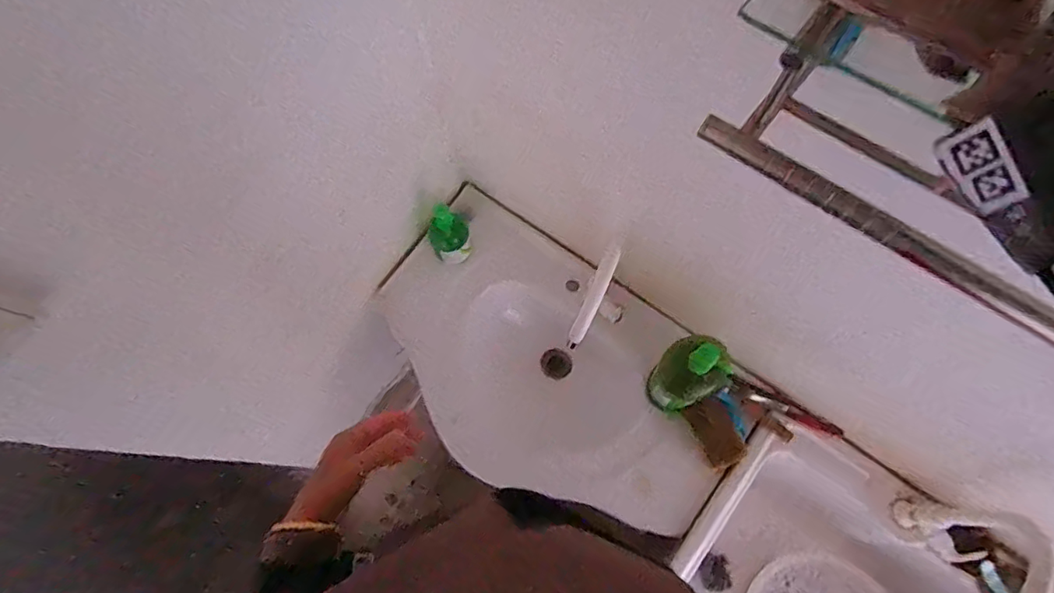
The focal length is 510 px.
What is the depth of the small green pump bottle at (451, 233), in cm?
100.3
